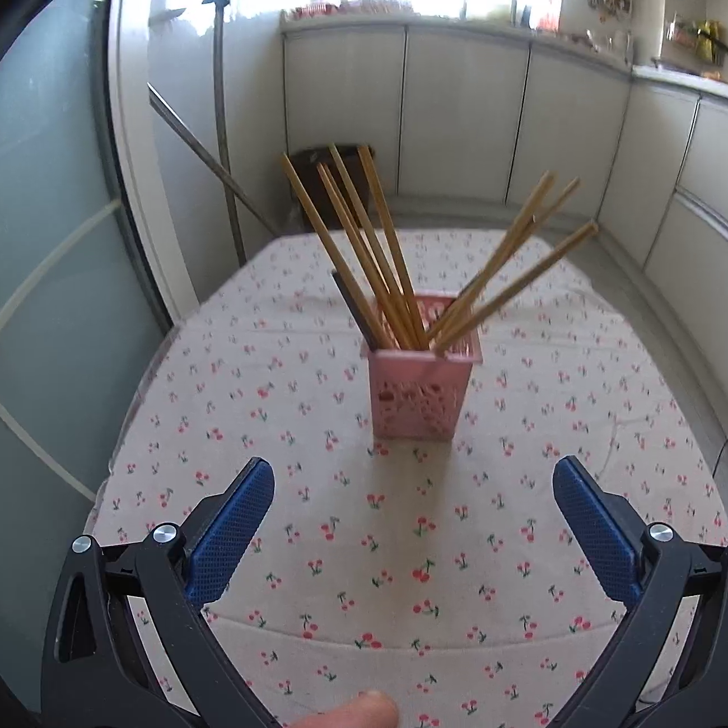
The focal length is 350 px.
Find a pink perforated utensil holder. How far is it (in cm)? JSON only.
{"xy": [416, 390], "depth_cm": 24.2}
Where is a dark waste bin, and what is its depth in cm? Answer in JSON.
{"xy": [304, 160], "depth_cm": 80.9}
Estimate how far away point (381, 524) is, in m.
0.236
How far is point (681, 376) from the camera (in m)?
0.734
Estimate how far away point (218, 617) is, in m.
0.167
